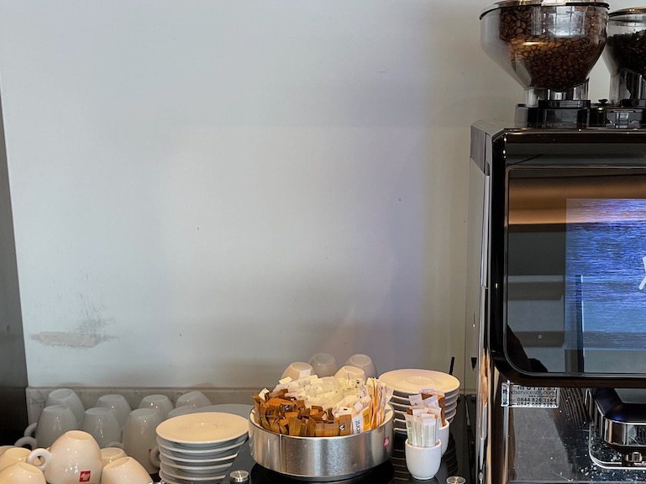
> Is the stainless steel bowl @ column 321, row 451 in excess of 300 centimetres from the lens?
No
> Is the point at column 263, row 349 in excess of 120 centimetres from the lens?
Yes
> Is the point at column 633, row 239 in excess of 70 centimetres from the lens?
Yes
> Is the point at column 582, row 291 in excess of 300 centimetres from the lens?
No
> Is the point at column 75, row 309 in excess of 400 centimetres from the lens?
No
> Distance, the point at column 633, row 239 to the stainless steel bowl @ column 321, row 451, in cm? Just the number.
45.7
